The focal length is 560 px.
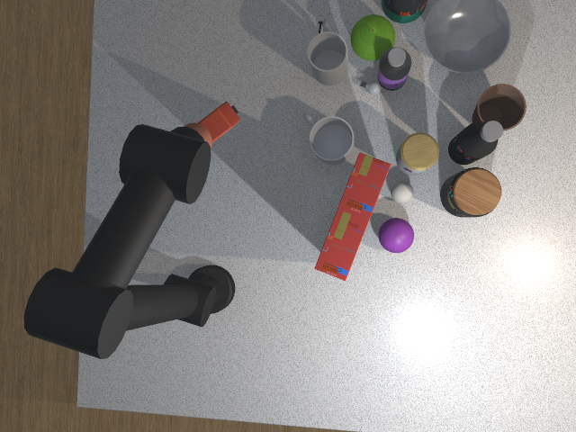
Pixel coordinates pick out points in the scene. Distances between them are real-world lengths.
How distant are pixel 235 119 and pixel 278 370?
574mm

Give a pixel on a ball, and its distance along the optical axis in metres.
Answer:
(401, 192), 1.053 metres

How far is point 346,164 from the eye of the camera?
1108mm

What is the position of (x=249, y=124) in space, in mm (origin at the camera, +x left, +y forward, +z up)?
(77, 1133, 184)

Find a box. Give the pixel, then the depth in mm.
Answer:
(352, 216), 826 mm

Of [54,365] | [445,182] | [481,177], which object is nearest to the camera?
[481,177]

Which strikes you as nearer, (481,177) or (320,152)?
(481,177)

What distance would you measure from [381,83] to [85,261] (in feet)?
2.33

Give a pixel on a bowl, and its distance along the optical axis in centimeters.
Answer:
[466, 34], 107.8 centimeters

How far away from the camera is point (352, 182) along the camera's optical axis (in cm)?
82.6

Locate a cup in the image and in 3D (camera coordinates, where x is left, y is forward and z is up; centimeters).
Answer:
(500, 106), at (-40.0, 105.6, 20.6)

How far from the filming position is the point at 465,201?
94.6 cm

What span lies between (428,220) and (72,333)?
73.9cm

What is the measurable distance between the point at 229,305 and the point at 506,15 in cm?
75.9

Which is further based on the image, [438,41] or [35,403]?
[35,403]

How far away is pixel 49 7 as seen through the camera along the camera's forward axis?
184.8 cm

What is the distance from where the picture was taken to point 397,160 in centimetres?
106.5

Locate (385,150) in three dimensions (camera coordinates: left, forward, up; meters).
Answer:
(-0.191, 1.099, 0.128)

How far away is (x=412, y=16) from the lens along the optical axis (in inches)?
41.96

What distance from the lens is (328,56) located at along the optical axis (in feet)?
3.64

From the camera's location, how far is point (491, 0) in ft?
3.38
